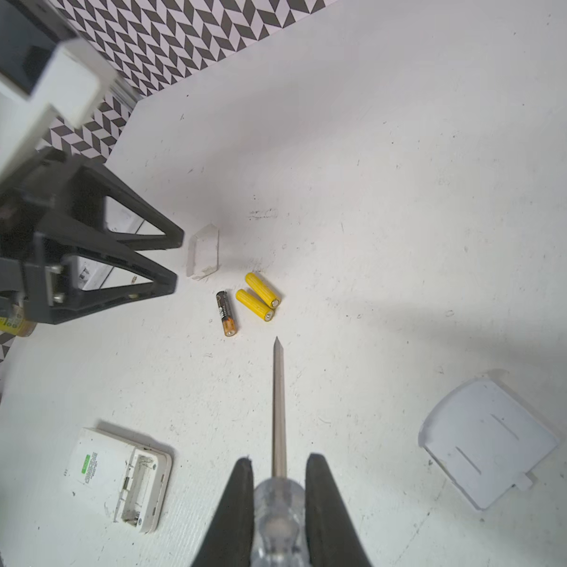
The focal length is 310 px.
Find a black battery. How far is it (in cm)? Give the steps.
Location: (225, 312)
Endpoints: (220, 291), (232, 336)
Apparent size = √((232 − 220)² + (336 − 291)²) = 47 px
Real size ≈ 4.4 cm
Distance from the camera = focal length × real size ÷ apparent size = 310 × 4.4 ÷ 47 = 29.0 cm
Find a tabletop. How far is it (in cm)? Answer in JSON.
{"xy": [423, 196], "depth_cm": 22.6}
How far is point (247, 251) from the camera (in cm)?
30.9
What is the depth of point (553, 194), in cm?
18.0
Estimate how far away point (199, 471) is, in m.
0.245
